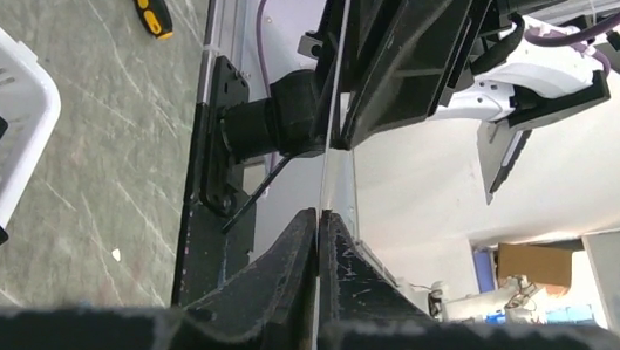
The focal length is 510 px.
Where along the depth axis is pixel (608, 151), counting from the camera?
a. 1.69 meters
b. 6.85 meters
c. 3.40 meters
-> a. 1.69 meters
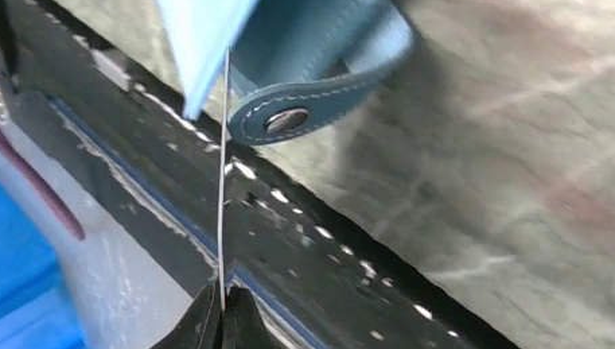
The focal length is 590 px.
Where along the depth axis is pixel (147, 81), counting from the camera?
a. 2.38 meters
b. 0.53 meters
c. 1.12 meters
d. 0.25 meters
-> d. 0.25 meters
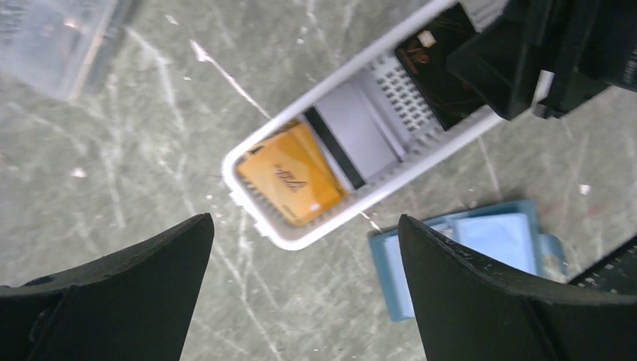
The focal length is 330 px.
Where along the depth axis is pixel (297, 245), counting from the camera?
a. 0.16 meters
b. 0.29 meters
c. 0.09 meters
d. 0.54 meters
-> b. 0.29 meters
